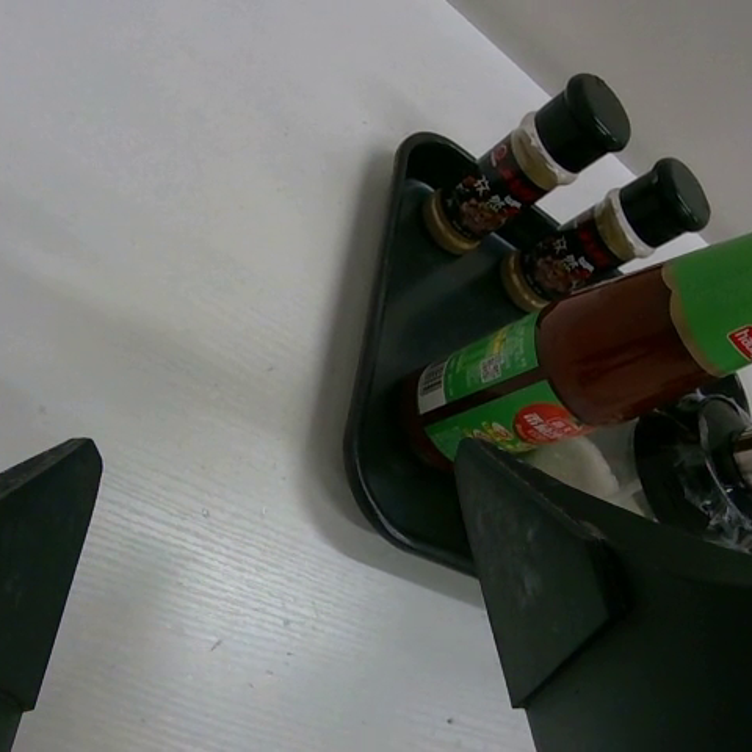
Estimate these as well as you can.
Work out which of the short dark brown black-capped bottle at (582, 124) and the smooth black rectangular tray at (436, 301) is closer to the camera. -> short dark brown black-capped bottle
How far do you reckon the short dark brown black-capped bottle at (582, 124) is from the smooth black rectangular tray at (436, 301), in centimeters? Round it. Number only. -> 11
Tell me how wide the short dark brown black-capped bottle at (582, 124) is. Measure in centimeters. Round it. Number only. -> 4
